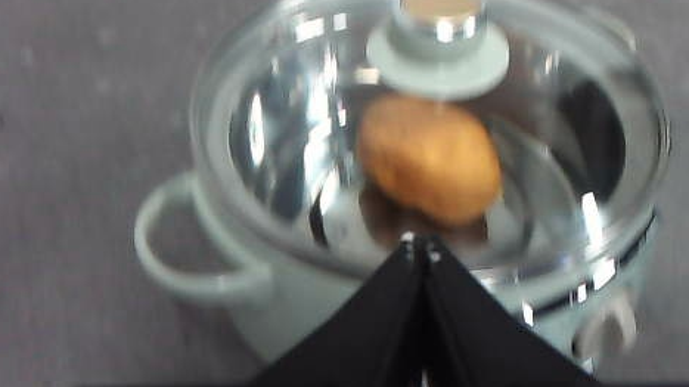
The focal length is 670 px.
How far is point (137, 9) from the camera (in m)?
0.653
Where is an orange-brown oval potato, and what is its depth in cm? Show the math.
Position in the image: (428, 151)
Opposite edges: (362, 122), (499, 188)
Apparent size = √((499 - 362)² + (188 - 122)²) = 152 px
Real size ≈ 9.0 cm
Distance from the camera = focal length × real size / apparent size = 670 × 9.0 / 152 = 39.7 cm
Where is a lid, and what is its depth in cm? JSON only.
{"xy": [559, 92], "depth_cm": 40.0}
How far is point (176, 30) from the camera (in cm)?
62.7
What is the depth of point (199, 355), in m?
0.391
